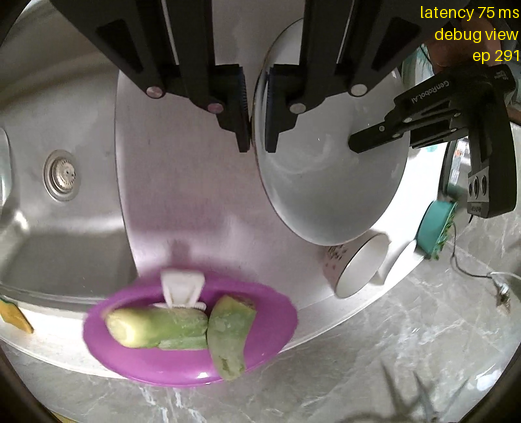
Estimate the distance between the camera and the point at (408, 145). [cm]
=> around 14.6 cm
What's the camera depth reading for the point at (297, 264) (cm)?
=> around 27.4 cm
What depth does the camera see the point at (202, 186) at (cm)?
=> around 17.7 cm
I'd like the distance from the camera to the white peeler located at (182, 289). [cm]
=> around 9.6 cm
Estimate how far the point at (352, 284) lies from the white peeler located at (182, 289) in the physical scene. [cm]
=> around 27.3 cm
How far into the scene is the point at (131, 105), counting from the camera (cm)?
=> around 12.4 cm
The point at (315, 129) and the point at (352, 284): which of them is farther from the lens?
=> the point at (352, 284)
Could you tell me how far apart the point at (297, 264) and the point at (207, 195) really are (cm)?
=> around 16.9 cm
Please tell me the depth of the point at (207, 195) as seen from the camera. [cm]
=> around 18.1 cm
